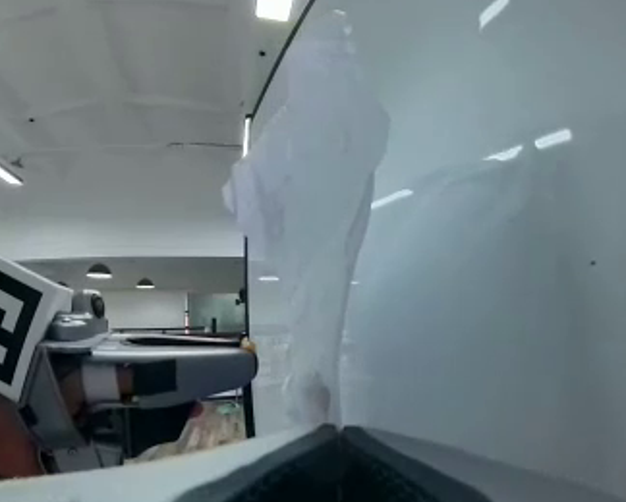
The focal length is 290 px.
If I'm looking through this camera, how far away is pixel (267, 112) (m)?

0.650 meters

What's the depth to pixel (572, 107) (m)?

0.107 meters

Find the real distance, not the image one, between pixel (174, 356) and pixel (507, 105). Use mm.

252 millimeters

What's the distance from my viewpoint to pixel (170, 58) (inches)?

106.9 inches

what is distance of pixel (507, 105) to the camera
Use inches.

5.6 inches

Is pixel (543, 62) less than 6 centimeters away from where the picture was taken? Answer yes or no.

no

